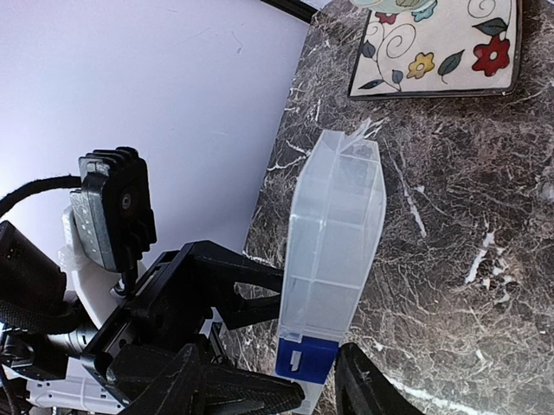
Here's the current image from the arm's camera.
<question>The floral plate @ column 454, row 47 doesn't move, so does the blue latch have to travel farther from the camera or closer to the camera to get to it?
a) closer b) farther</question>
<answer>b) farther</answer>
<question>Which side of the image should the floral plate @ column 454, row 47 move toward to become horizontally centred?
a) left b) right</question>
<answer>a) left</answer>
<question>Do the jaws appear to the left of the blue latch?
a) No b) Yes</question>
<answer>b) Yes</answer>
